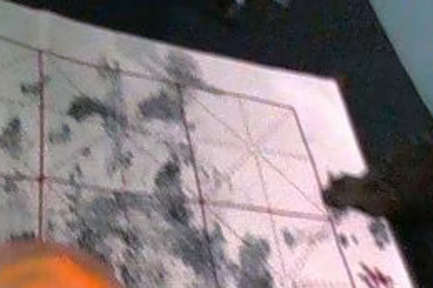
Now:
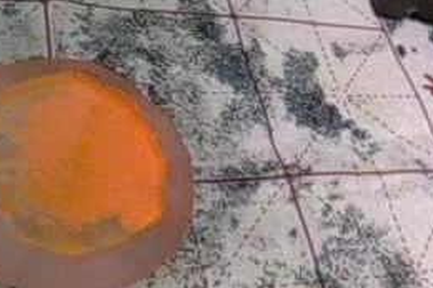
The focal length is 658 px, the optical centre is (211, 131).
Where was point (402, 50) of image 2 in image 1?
[344, 240]
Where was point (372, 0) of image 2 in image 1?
[322, 191]
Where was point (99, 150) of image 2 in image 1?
out of view
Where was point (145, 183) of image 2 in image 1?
out of view
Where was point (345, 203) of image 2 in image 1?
out of view
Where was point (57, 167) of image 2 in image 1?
out of view
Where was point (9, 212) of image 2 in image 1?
out of view
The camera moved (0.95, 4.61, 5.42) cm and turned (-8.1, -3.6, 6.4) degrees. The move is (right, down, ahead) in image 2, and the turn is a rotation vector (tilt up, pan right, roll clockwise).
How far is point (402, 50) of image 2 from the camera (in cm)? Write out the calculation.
Same point in image 1: (344, 240)
Lens distortion: small
With the camera's turn undone = (344, 240) rotated by (8.1, 3.6, -6.4) degrees = (392, 129)
Shift in y = 129 − 50 = 79 px
Pixels from centre = 129 − 131 = -2 px
Depth = (focal length × move down − pixels from centre × move ahead) ÷ shift = (658 × 4.61 − (-2) × 5.42) ÷ 79 = (3033.38 − (-10.84)) ÷ 79 = 3044.22 ÷ 79 = 38.5 cm
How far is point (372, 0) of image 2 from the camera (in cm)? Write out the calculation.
Same point in image 1: (322, 191)
Lens distortion: small
With the camera's turn undone = (322, 191) rotated by (8.1, 3.6, -6.4) degrees = (366, 83)
Shift in y = 83 − 0 = 83 px
Pixels from centre = 83 − 131 = -48 px
Depth = (focal length × move down − pixels from centre × move ahead) ÷ shift = (658 × 4.61 − (-48) × 5.42) ÷ 83 = (3033.38 − (-260.16)) ÷ 83 = 3293.54 ÷ 83 = 39.7 cm
